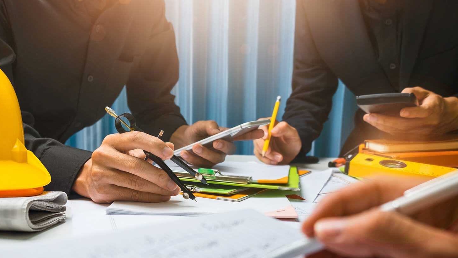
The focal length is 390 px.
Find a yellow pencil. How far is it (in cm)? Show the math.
Position in the image: (271, 126)
Edge pixels: (263, 157), (280, 96)
Apparent span = sqrt((280 - 263)^2 + (157 - 96)^2) = 63 px
Real span ≈ 13.7 cm
Distance = focal length * real span / apparent span = 390 * 13.7 / 63 = 84.8 cm
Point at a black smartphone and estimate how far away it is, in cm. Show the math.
Position in the image: (386, 102)
Edge pixels: (358, 104), (417, 101)
Apparent span = sqrt((417 - 358)^2 + (104 - 101)^2) = 59 px
Real span ≈ 11.4 cm
Distance = focal length * real span / apparent span = 390 * 11.4 / 59 = 75.4 cm
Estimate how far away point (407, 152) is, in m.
0.73
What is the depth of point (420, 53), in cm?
113.4
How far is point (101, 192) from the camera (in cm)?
56.9
